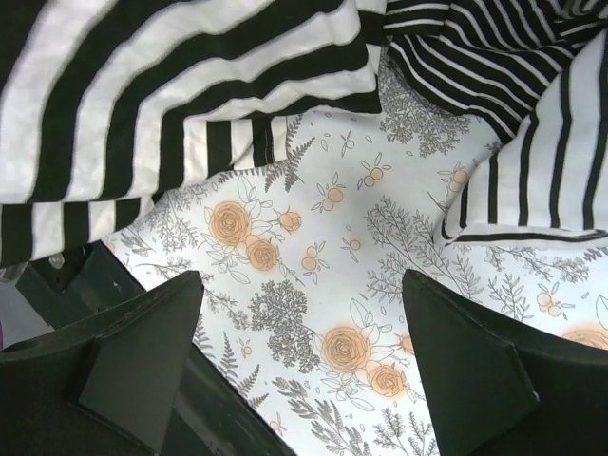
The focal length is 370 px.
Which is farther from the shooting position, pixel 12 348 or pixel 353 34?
pixel 353 34

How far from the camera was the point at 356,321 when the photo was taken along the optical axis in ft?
1.00

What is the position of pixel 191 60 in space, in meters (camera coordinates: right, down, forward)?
(-0.065, -0.098, 0.212)

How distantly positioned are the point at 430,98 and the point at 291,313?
20.1 cm

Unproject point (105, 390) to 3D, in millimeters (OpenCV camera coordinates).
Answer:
(-42, 34, 79)

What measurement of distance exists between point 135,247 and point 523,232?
0.34 metres

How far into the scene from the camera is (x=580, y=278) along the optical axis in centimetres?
25.5

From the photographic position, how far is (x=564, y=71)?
21.5 cm

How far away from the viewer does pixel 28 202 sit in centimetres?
21.9

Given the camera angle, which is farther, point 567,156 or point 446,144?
point 446,144

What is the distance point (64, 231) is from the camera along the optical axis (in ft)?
0.85

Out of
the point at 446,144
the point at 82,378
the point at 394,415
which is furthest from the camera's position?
the point at 394,415

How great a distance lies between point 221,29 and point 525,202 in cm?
20.9

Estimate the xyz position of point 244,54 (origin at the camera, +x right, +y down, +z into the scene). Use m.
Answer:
(-0.034, -0.101, 0.210)

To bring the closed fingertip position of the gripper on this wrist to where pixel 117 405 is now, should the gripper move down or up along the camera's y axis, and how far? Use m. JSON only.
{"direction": "down", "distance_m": 0.020}

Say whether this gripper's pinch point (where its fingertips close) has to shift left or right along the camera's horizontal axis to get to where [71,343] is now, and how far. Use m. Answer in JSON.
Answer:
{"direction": "left", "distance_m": 0.046}

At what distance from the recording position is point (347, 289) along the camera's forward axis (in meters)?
0.31

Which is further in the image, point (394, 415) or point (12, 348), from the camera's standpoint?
point (394, 415)

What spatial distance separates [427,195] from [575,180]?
0.300 ft

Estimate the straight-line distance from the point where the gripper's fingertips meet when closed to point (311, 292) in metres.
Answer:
0.17

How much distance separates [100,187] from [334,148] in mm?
171

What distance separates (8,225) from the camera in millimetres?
229

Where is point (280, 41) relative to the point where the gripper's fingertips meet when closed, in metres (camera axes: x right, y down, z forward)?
(-0.011, -0.122, 0.052)

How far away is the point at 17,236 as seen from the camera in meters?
0.24

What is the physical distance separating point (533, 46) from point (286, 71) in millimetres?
163

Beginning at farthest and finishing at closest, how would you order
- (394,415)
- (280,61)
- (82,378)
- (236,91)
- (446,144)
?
(394,415)
(446,144)
(236,91)
(280,61)
(82,378)

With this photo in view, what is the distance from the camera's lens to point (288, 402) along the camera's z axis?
332 mm
